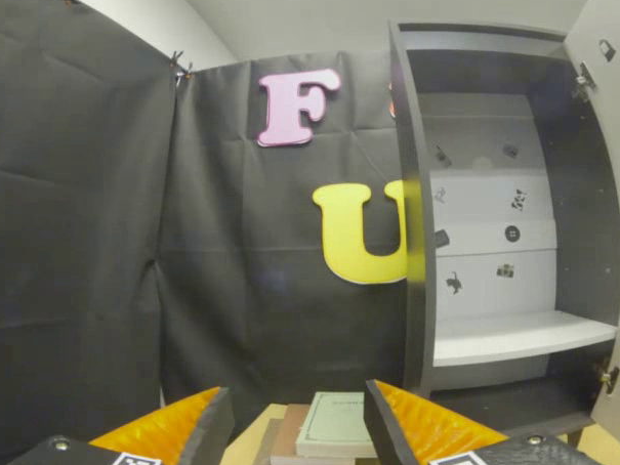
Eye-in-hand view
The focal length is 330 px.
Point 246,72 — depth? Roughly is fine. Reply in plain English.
Somewhere near 121 cm.

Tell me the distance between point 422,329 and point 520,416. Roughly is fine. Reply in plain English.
About 36 cm apart.

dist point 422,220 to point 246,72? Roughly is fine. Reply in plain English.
It's about 115 cm.

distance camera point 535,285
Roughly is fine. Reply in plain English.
65 cm.

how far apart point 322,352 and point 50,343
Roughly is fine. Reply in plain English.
The distance is about 76 cm.

